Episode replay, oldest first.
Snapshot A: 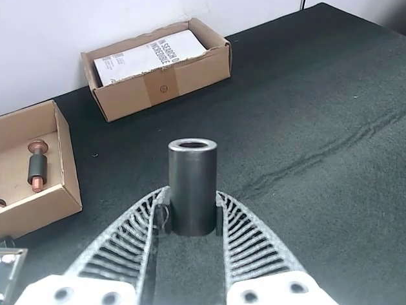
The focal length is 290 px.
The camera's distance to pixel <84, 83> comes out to 47.7 cm.
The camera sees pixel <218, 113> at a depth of 37.0 cm.
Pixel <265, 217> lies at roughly 26.3 cm from the camera.
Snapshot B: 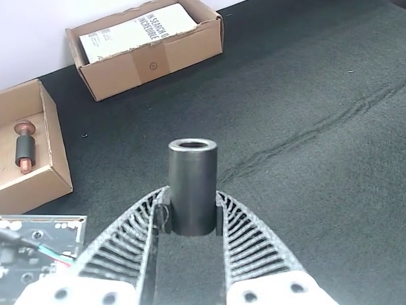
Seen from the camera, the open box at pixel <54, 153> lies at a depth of 29.3 cm.
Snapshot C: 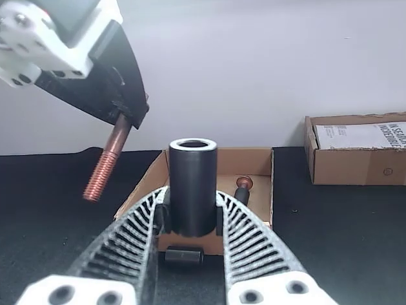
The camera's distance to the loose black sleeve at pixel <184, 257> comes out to 28.6 cm.
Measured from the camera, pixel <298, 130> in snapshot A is 32.8 cm away.
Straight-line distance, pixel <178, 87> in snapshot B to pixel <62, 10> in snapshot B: 20.4 cm.
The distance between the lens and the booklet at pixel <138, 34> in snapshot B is 40.8 cm.
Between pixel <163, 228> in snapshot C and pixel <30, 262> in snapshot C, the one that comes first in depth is pixel <163, 228> in snapshot C.
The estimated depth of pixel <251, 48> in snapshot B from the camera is 40.0 cm.
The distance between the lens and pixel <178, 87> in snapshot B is 37.4 cm.
